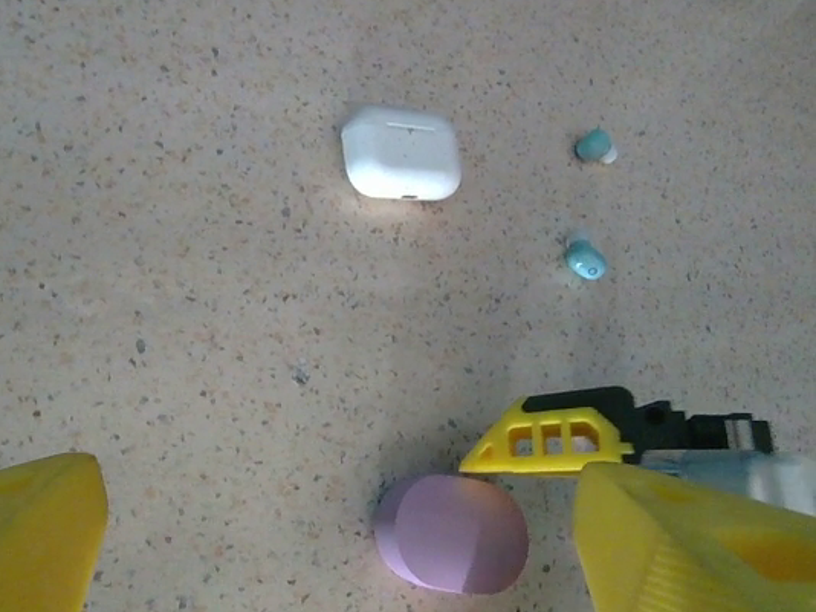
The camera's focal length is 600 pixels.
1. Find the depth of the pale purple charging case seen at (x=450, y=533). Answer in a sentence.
The pale purple charging case seen at (x=450, y=533) has a depth from the camera of 219 millimetres.
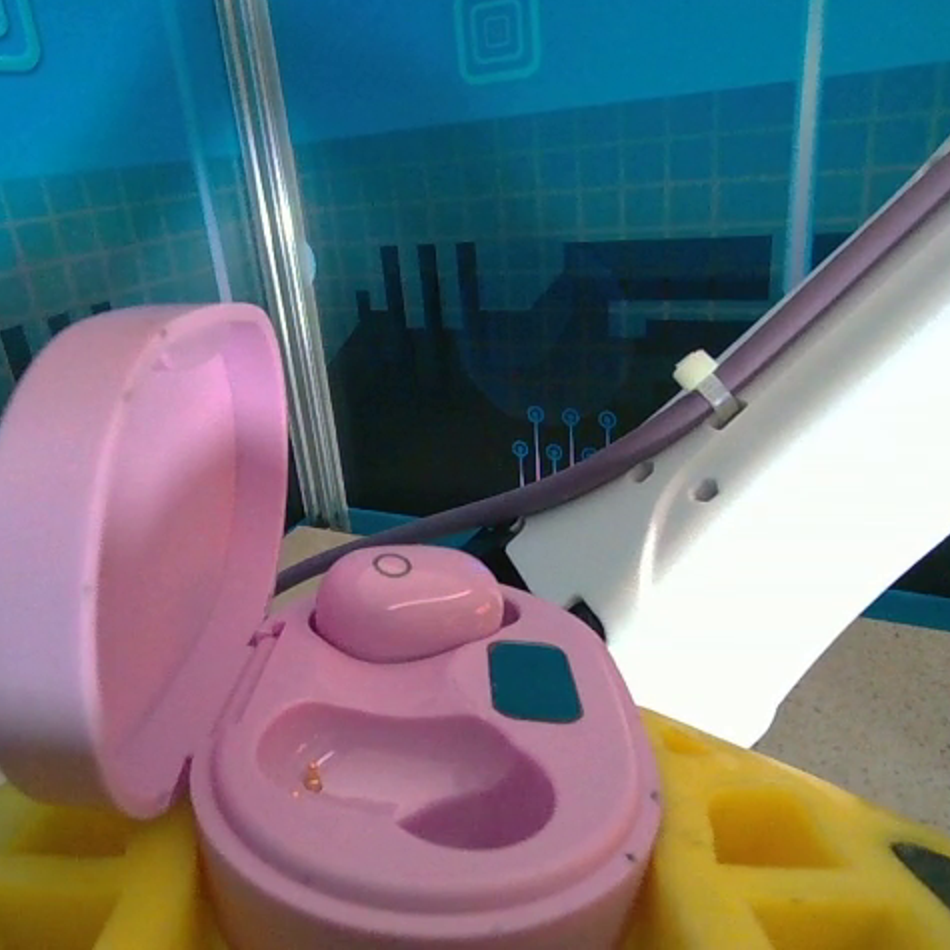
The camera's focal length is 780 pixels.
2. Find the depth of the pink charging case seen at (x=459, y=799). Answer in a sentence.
The pink charging case seen at (x=459, y=799) has a depth from the camera of 63 millimetres.
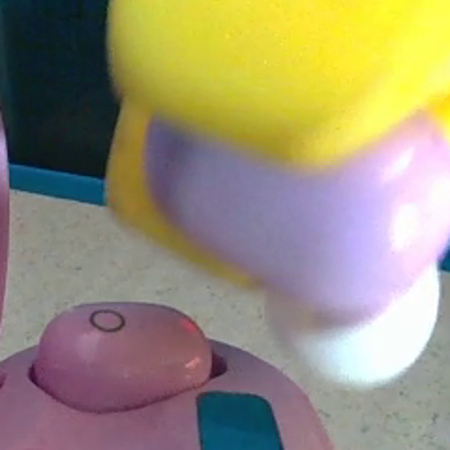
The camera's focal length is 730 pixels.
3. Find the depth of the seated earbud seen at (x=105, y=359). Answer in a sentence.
The seated earbud seen at (x=105, y=359) has a depth from the camera of 79 millimetres.
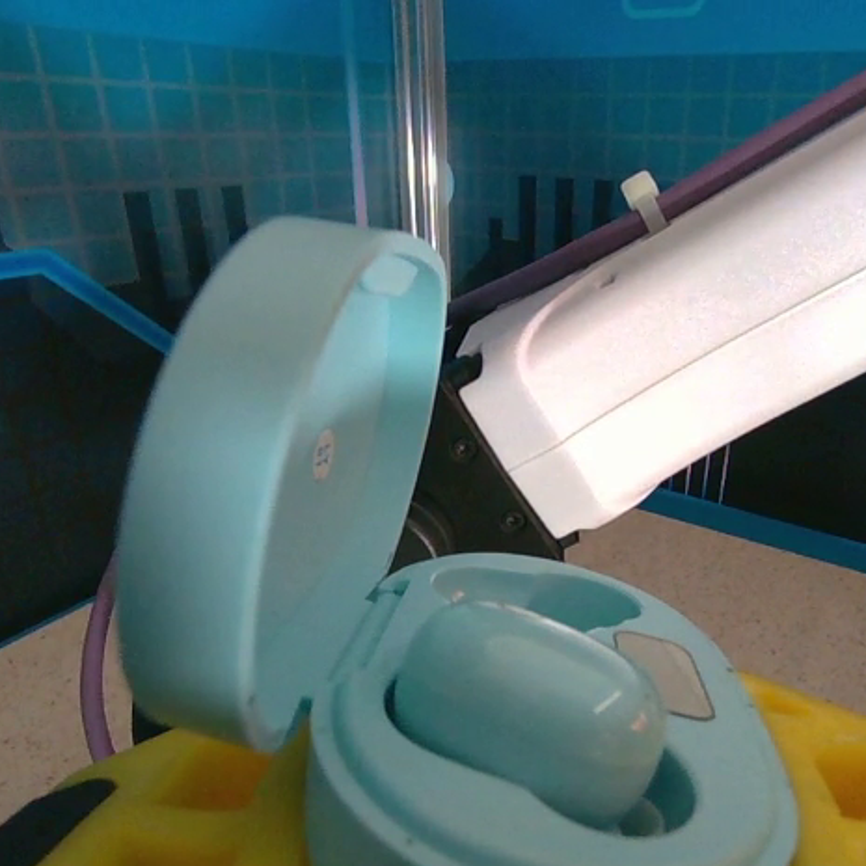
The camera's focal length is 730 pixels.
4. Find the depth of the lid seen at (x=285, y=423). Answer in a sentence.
The lid seen at (x=285, y=423) has a depth from the camera of 43 millimetres.
